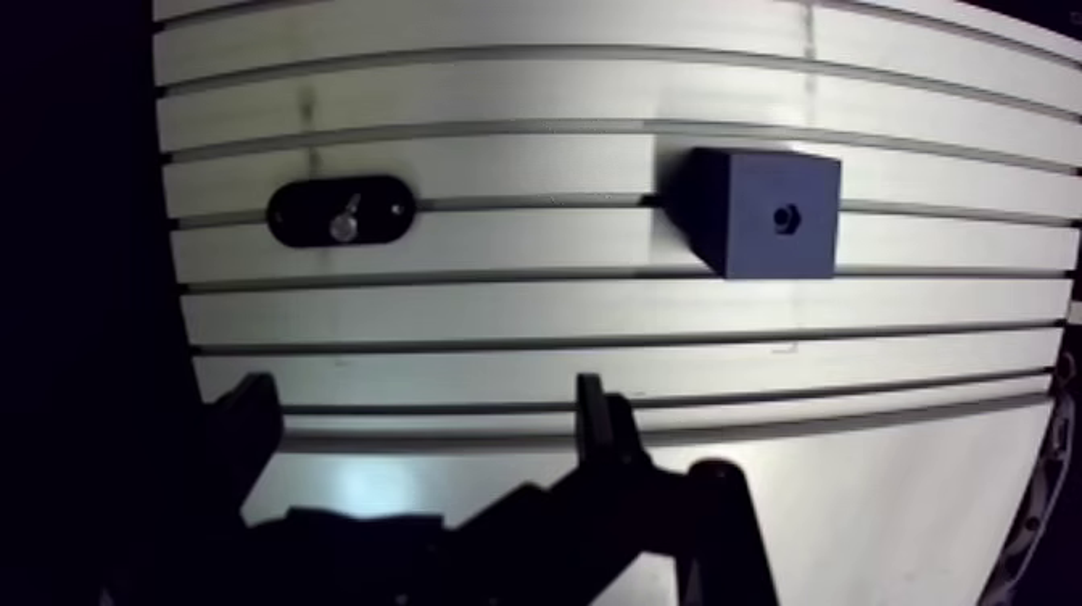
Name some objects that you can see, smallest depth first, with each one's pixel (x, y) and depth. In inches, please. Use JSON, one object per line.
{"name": "dark blue block", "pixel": [746, 215], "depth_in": 13.3}
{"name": "metal bolt", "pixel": [343, 228], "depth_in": 13.8}
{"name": "black oval plate", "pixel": [298, 215], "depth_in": 15.3}

